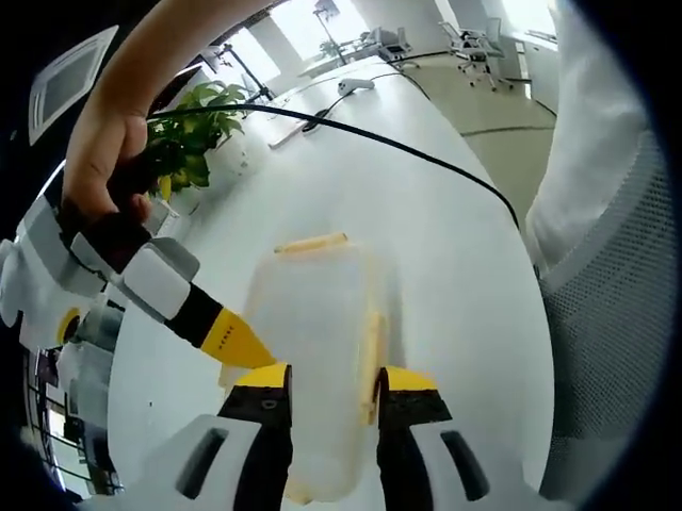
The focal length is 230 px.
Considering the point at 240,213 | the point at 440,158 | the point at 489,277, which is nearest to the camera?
the point at 489,277

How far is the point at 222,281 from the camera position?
0.338 m

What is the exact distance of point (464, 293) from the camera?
169 millimetres

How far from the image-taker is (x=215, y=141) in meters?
0.451

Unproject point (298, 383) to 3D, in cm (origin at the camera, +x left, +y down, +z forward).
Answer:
(3.7, 11.4, 19.0)

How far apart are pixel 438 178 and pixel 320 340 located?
0.232 m

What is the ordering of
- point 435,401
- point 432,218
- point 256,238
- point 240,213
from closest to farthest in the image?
point 435,401 → point 432,218 → point 256,238 → point 240,213

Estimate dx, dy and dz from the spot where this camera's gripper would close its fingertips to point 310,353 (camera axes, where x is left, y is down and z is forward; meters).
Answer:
(0.024, 0.037, 0.080)

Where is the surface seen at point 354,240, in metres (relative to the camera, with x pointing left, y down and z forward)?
(-0.018, -0.027, 0.255)

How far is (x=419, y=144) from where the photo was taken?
296 mm

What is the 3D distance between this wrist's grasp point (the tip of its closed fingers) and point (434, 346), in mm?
88

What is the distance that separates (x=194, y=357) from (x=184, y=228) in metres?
0.513

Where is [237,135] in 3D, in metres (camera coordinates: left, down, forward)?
(0.268, -0.340, 0.485)

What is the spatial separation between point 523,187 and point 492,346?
1.432 metres

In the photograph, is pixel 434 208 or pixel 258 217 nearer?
pixel 434 208

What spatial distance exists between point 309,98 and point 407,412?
3.613 feet

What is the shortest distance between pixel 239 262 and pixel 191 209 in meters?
0.485

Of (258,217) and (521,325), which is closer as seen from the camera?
(521,325)

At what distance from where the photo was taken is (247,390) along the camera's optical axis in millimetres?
79

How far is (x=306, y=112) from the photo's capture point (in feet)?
2.176

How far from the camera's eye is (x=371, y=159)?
1.069ft

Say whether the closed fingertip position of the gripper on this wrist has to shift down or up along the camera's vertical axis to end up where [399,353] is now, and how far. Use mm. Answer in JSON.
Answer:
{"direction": "down", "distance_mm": 24}

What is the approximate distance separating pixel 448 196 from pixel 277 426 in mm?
257

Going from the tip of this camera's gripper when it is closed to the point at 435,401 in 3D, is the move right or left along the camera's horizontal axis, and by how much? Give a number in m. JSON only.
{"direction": "right", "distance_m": 0.041}

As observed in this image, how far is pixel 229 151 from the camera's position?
0.473 meters

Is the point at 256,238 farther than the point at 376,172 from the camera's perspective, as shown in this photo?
Yes

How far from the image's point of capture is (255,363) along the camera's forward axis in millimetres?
113
